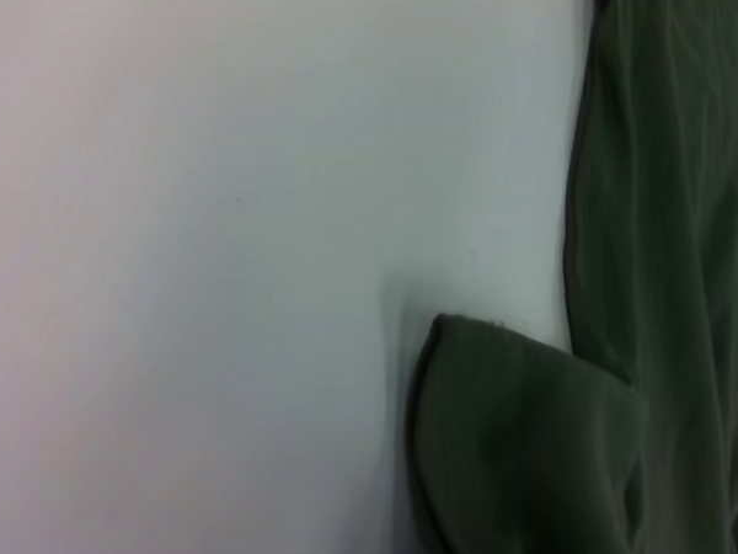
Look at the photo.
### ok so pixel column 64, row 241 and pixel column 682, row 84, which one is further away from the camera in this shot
pixel column 682, row 84

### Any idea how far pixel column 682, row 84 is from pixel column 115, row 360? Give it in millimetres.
299 millimetres

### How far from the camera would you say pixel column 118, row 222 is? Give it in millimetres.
127 millimetres

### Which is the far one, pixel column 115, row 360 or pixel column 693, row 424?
pixel column 693, row 424

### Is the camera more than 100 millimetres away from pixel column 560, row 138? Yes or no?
yes

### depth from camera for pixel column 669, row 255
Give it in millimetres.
290 millimetres

